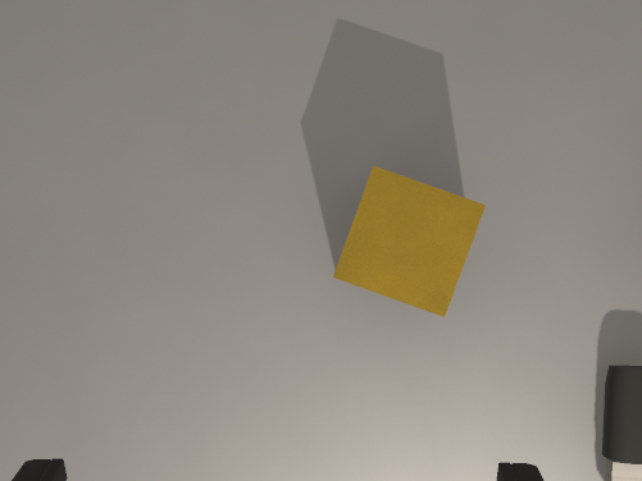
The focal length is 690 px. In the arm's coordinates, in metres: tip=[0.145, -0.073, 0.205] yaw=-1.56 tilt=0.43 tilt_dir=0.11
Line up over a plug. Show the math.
Plug: pixel (634, 434)
Spot straight below the gripper: (316, 391)
Error right in the picture ≈ 0.109 m
Error up in the picture ≈ -0.010 m
Picture right, in the arm's axes = (cos(yaw), sin(yaw)) = (cos(-1.56), sin(-1.56)) = (0.011, -1.000)
Picture up, in the arm's axes = (-sin(yaw), cos(yaw)) = (1.000, 0.011)
Move = error right × picture right + error up × picture up = 0.109 × (0.011, -1.000) + (-0.010) × (1.000, 0.011) = (-0.009, -0.109) m
New position = tip + move = (0.145, -0.073) + (-0.009, -0.109) = (0.136, -0.182) m
Distance to move = √((-0.009)² + (-0.109)²) = 0.109 m
Lined up before moving (within 0.02 m)? 0.109 ≥ 0.02, so no
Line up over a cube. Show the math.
Cube: pixel (409, 241)
Spot straight below the gripper: (316, 391)
Error right in the picture ≈ 0.031 m
Error up in the picture ≈ 0.053 m
Picture right, in the arm's axes = (cos(yaw), sin(yaw)) = (cos(-1.56), sin(-1.56)) = (0.011, -1.000)
Picture up, in the arm's axes = (-sin(yaw), cos(yaw)) = (1.000, 0.011)
Move = error right × picture right + error up × picture up = 0.031 × (0.011, -1.000) + 0.053 × (1.000, 0.011) = (0.053, -0.030) m
New position = tip + move = (0.145, -0.073) + (0.053, -0.030) = (0.198, -0.103) m
Distance to move = √(0.053² + (-0.030)²) = 0.061 m
Lined up before moving (within 0.02 m)? 0.061 ≥ 0.02, so no
